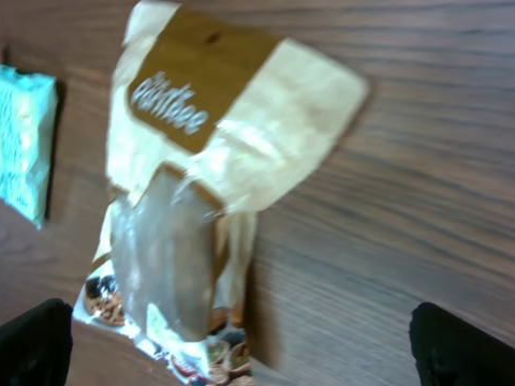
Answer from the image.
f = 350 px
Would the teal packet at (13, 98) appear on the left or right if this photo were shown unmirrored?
left
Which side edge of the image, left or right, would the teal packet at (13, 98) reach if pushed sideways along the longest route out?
right
